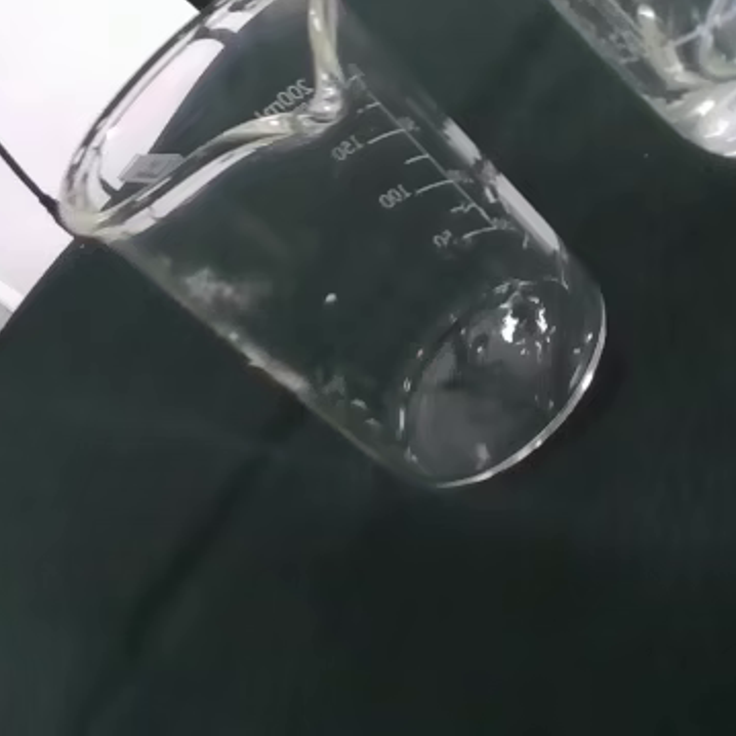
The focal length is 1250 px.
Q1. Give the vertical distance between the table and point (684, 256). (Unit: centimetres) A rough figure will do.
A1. 0

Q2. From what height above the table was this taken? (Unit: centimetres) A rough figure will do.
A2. 16

